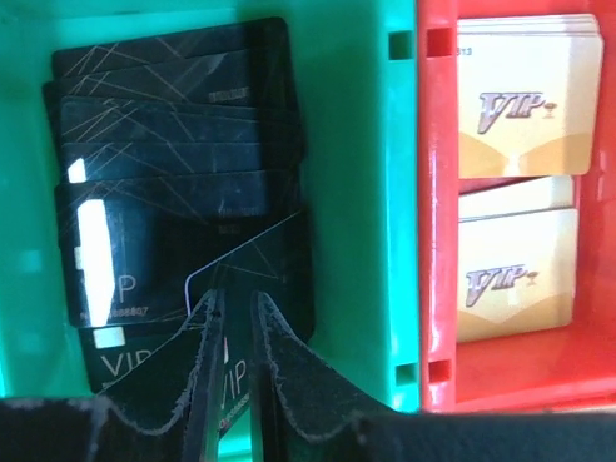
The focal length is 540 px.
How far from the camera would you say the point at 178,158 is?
7.45 inches

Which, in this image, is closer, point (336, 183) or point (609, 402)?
point (336, 183)

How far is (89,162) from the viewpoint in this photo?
0.182m

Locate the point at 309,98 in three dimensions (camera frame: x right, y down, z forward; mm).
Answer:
(0, -47, 194)

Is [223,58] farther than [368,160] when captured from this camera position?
Yes

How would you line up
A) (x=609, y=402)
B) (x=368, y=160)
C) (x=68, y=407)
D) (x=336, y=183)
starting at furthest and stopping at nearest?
(x=609, y=402) → (x=336, y=183) → (x=368, y=160) → (x=68, y=407)

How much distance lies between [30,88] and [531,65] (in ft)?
0.604

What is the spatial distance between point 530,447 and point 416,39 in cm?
11.9

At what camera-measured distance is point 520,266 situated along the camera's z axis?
0.241m

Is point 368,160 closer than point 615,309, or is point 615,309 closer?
point 368,160

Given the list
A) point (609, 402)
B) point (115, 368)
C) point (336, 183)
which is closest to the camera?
point (336, 183)

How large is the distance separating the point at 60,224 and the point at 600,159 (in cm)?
21.5

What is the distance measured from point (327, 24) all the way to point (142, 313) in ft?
0.394

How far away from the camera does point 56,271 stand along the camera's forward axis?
0.183 meters

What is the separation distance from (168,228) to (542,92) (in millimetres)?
153

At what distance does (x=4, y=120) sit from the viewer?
14.3 cm

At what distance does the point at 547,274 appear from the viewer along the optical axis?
246 millimetres

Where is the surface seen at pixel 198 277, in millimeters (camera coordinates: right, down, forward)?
(-41, 17, 198)

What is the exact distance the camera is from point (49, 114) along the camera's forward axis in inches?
7.03

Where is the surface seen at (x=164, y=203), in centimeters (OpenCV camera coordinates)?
(-5.2, -1.0, 19.1)

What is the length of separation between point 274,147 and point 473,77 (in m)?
0.080

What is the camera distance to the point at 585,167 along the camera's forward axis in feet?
0.769

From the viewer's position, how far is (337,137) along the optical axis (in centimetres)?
17.0
